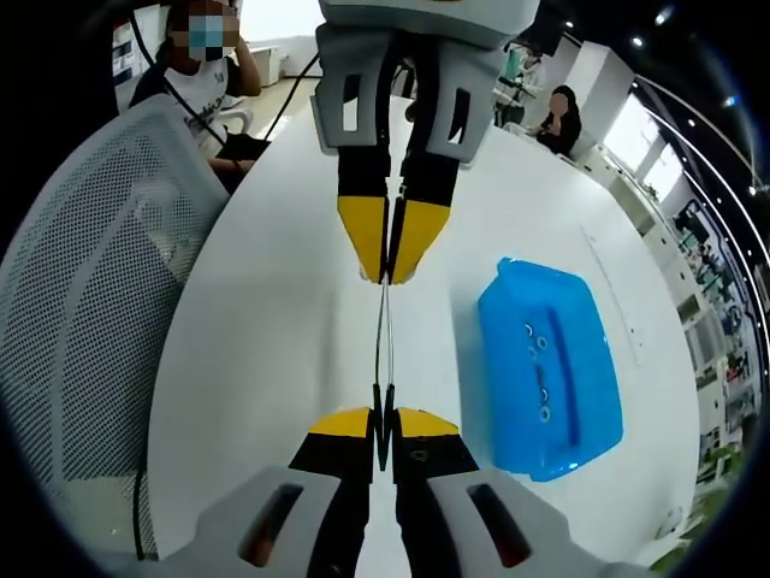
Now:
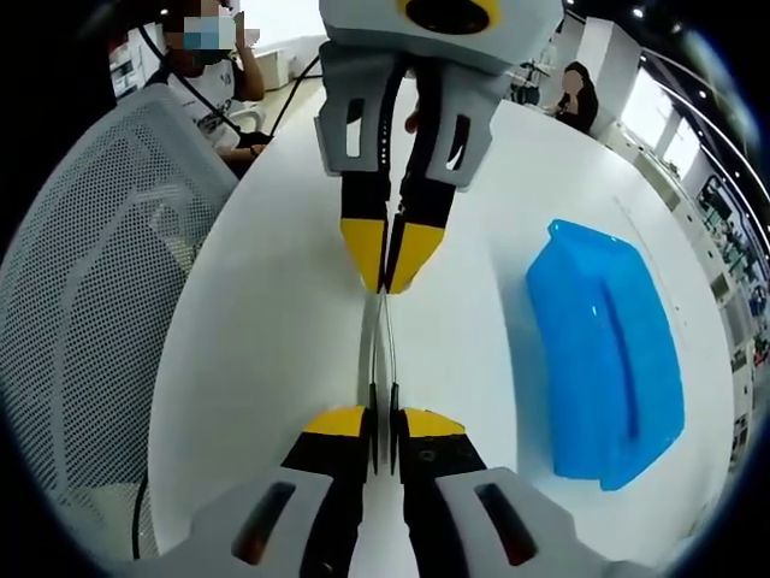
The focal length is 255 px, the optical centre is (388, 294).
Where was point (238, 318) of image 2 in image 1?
[232, 327]
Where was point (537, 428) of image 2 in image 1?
[478, 431]
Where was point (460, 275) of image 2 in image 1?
[420, 301]
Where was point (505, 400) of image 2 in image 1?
[451, 407]
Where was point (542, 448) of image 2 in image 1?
[483, 448]
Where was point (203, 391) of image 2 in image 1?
[201, 389]
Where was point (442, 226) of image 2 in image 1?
moved
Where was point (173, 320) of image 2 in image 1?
[171, 324]
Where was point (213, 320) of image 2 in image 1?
[209, 328]
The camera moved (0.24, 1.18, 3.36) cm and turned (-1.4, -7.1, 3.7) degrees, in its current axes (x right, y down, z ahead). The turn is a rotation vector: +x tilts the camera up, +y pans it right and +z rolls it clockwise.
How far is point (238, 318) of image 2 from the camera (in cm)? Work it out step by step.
Same point in image 1: (232, 327)
Lens distortion: too large to triangulate
Depth: about 14.1 cm
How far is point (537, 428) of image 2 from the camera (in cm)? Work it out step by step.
Same point in image 1: (478, 431)
Lens distortion: too large to triangulate
Depth: about 11.9 cm
